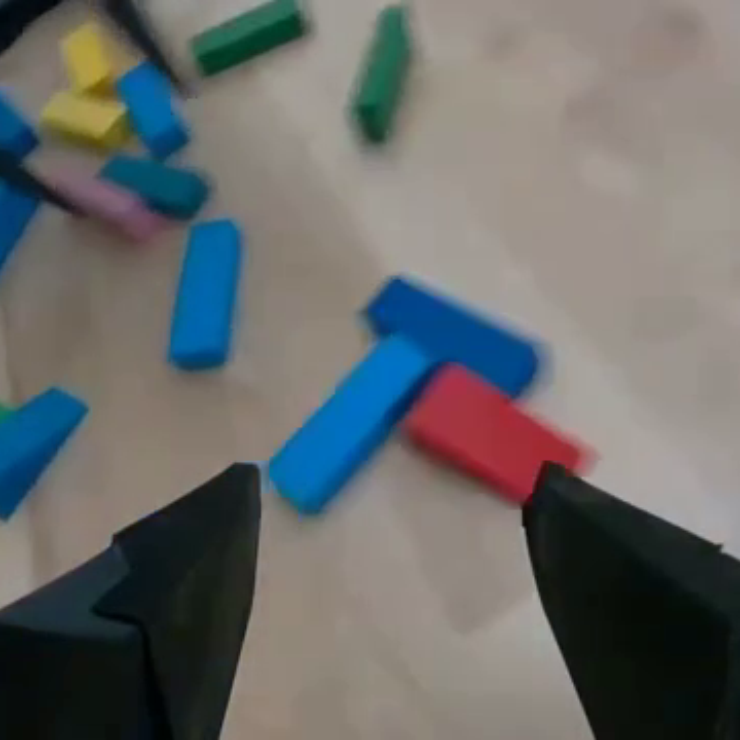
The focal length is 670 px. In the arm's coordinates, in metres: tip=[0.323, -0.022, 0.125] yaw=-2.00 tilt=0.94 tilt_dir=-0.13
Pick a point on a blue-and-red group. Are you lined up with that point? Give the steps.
Blue-and-red group: pixel (422, 393)
Where the gripper would land if it went straight down: (519, 623)
Error right in the image ≈ -0.025 m
Error up in the image ≈ 0.084 m
Image right, in the arm's axes = (cos(yaw), sin(yaw)) = (cos(-2.00), sin(-2.00)) = (-0.416, -0.909)
Image up, in the arm's axes = (-sin(yaw), cos(yaw)) = (0.909, -0.416)
Move = error right × image right + error up × image up = -0.025 × (-0.416, -0.909) + 0.084 × (0.909, -0.416) = (0.087, -0.012) m
Goal = tip + move = (0.323, -0.022) + (0.087, -0.012) = (0.410, -0.034) m
Length of the move = √(0.087² + (-0.012)²) = 0.088 m
Lined up (within 0.02 m)? 0.088 ≥ 0.02, so no
